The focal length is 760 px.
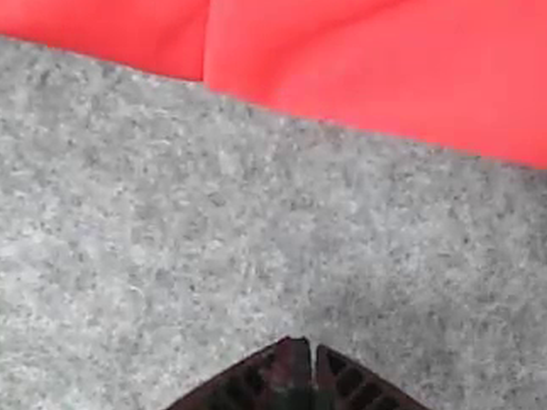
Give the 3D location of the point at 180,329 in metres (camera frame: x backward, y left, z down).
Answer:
(-0.141, 0.017, 0.023)

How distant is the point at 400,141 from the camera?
0.463ft

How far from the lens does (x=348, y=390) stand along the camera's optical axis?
4.63 inches

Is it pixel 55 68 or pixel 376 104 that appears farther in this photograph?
pixel 55 68

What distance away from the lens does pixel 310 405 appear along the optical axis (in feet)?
0.38

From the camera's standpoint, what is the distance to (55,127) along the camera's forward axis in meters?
0.15

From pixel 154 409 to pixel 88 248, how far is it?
0.105 feet

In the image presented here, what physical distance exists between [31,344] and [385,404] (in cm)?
6.9

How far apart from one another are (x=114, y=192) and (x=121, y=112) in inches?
0.60

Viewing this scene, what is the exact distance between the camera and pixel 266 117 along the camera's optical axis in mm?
145

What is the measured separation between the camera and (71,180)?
148 mm

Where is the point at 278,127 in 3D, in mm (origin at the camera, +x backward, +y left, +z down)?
(-145, -1, -14)

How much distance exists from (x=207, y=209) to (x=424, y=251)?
41 millimetres

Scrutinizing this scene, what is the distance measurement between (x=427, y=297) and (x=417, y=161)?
0.03m

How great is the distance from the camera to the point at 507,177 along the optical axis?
13.8 cm

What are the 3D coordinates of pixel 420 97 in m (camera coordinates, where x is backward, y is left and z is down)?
(-0.129, -0.025, -0.018)

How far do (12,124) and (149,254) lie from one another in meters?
0.04

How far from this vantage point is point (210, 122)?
147 mm

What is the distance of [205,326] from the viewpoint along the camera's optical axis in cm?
14.1
